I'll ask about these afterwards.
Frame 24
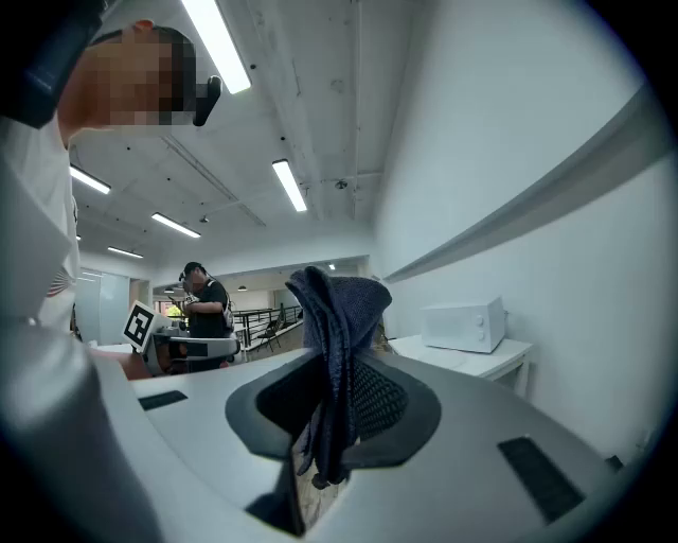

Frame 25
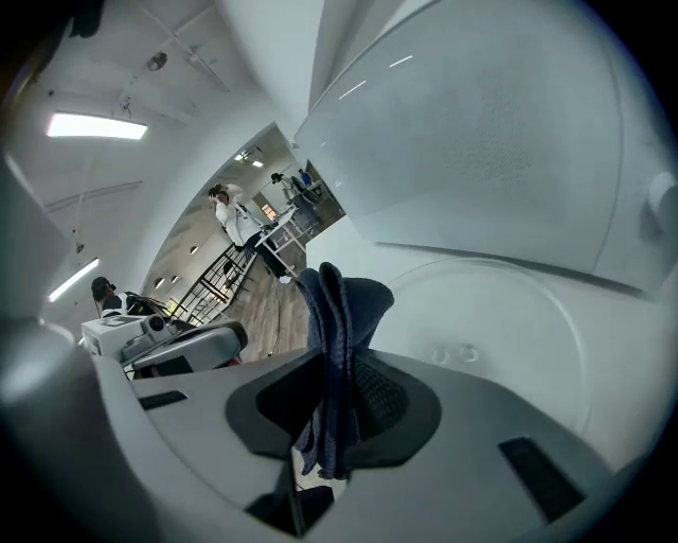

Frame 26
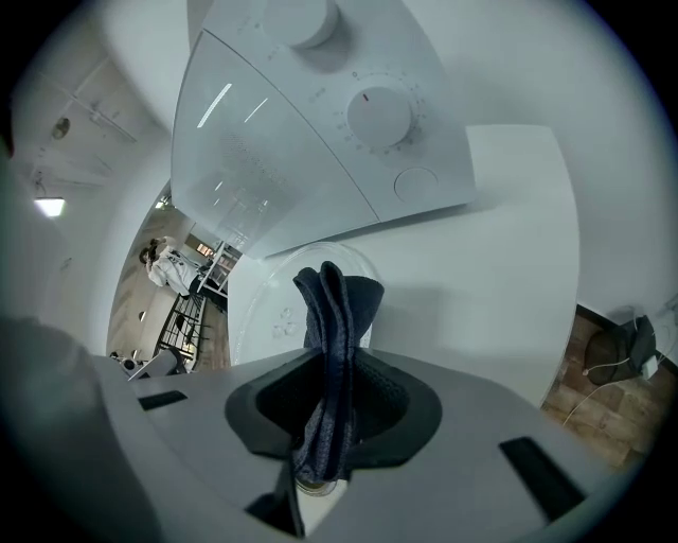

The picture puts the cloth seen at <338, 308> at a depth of 10 cm.
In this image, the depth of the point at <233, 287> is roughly 46 cm.
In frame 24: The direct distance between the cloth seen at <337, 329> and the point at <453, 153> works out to 142 cm.
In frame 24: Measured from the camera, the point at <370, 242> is 397 cm away.
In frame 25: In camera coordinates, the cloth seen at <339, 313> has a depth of 10 cm.
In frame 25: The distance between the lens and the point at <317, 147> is 21 cm.
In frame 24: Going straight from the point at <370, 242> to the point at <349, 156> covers 212 cm.
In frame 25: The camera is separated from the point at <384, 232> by 27 cm.
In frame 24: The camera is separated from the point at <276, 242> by 395 cm.
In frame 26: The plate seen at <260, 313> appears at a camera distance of 27 cm.
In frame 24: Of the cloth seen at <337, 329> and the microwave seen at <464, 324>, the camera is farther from the microwave.
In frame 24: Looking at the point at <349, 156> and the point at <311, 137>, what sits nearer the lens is the point at <311, 137>.
